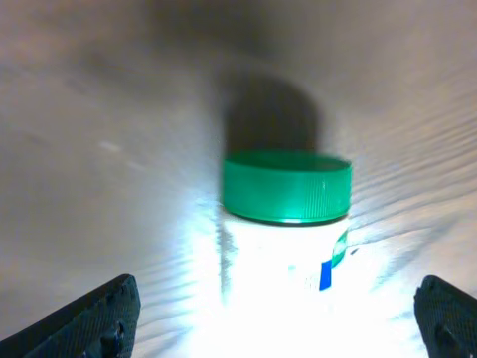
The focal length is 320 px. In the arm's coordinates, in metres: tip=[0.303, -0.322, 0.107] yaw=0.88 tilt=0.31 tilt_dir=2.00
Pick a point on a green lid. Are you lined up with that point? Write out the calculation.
Green lid: at (286, 187)
Where the gripper would land: (257, 238)
Error right in the image ~ 0.012 m
Error up in the image ~ 0.023 m
Image right, in the arm's axes = (cos(yaw), sin(yaw)) = (cos(0.88), sin(0.88)) = (0.637, 0.771)
Image up, in the arm's axes = (-sin(yaw), cos(yaw)) = (-0.771, 0.637)
Move = error right * image right + error up * image up = 0.012 * (0.637, 0.771) + 0.023 * (-0.771, 0.637) = (-0.010, 0.024) m
Target = tip + move = (0.303, -0.322) + (-0.010, 0.024) = (0.293, -0.298) m
Distance to move = sqrt((-0.010)**2 + 0.024**2) = 0.026 m
Lined up (within 0.02 m)? 0.026 >= 0.02, so no
